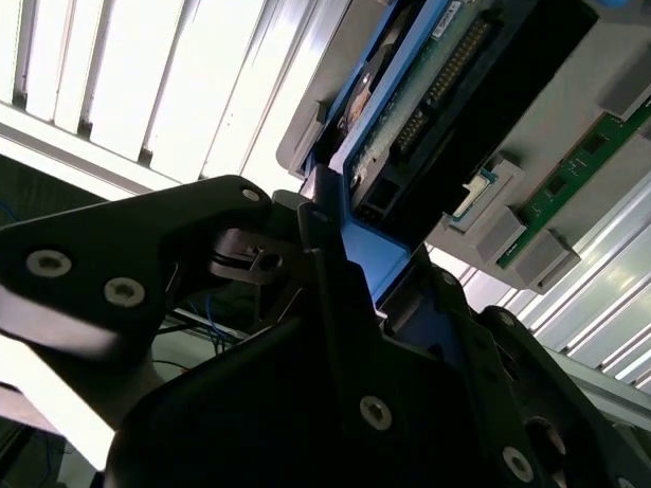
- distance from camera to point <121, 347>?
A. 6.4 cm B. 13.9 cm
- A. 6.4 cm
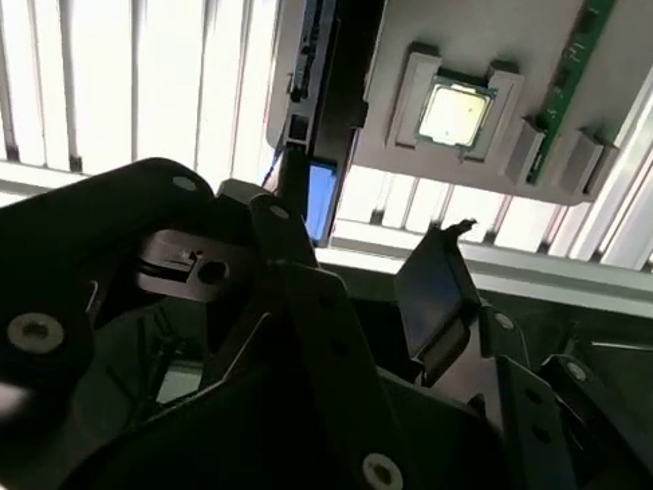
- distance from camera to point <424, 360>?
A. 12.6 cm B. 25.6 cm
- A. 12.6 cm
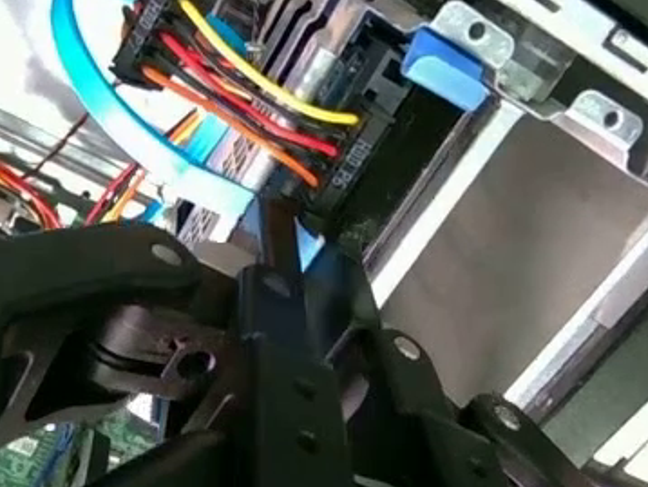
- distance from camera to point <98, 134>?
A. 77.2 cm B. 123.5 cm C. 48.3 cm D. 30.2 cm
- D. 30.2 cm
